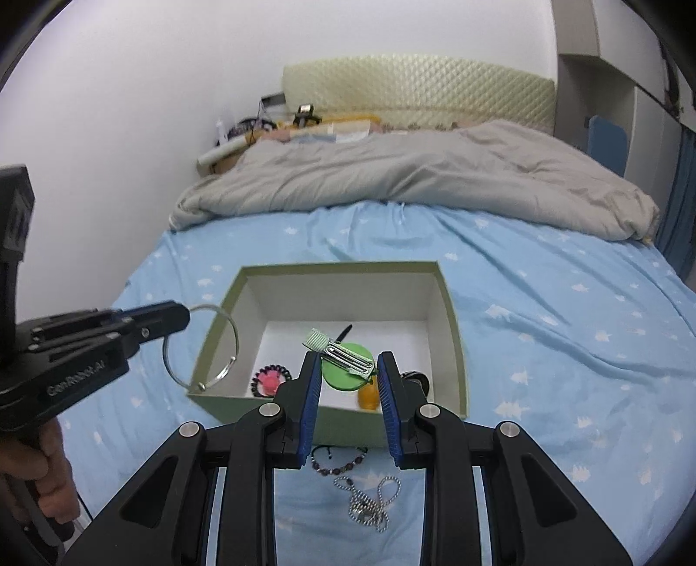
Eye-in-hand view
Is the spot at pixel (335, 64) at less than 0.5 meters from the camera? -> No
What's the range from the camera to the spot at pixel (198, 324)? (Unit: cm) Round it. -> Somewhere near 40 centimeters.
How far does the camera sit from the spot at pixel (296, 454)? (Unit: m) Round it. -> Around 0.06 meters.
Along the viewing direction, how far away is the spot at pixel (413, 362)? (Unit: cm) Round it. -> It's about 32 centimeters away.
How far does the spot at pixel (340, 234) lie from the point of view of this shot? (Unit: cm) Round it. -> The camera is 53 centimeters from the spot at pixel (340, 234).
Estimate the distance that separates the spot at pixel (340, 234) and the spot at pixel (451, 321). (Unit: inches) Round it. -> 13 inches
